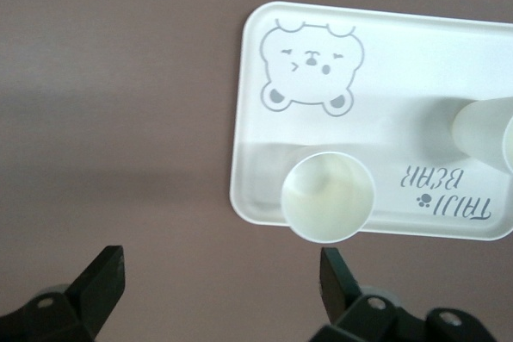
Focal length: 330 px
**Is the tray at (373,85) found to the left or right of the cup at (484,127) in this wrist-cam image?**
left

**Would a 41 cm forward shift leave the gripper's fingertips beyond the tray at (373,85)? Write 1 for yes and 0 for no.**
1

